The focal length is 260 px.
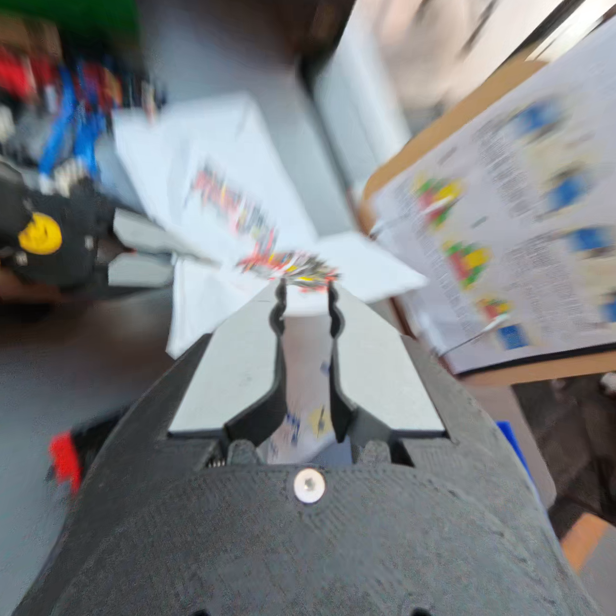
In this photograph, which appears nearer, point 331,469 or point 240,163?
point 331,469

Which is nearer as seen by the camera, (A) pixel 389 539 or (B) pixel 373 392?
(A) pixel 389 539

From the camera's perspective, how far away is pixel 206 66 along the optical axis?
1.312ft

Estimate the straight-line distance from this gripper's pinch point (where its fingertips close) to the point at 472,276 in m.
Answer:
0.276

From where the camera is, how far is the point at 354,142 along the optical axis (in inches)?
18.44

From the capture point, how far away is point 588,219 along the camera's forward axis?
0.847ft

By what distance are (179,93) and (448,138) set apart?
1.254ft

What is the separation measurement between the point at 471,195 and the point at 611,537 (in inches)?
23.82

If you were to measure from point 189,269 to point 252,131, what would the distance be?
0.276 meters

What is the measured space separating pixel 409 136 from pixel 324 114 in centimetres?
90.1

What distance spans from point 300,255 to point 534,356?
0.318 meters

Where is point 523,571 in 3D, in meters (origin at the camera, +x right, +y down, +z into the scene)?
(0.033, 0.041, 0.040)

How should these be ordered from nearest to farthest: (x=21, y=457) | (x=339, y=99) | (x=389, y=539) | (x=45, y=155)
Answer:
(x=389, y=539) → (x=21, y=457) → (x=45, y=155) → (x=339, y=99)

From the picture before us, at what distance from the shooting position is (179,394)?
72 mm

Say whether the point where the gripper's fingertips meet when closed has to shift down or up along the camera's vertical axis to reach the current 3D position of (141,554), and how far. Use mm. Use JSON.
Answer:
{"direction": "down", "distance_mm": 53}

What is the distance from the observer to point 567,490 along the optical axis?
1.372 meters

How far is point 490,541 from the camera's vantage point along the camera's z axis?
43 mm

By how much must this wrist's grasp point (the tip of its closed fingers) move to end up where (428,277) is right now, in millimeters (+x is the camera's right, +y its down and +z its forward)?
(167, -29, 205)

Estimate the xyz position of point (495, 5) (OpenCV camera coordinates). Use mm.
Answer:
(1200, -1929, 1651)

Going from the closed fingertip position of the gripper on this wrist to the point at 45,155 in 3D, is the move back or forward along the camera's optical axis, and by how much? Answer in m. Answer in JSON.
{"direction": "forward", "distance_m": 0.166}

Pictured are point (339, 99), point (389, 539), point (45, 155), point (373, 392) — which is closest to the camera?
point (389, 539)

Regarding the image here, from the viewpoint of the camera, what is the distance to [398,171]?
0.338 metres

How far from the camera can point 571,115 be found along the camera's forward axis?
0.793ft

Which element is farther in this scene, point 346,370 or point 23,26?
point 23,26

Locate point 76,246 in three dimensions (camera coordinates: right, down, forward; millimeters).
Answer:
(-189, -50, 211)

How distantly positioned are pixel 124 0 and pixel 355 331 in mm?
522

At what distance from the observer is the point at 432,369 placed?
8.1 centimetres
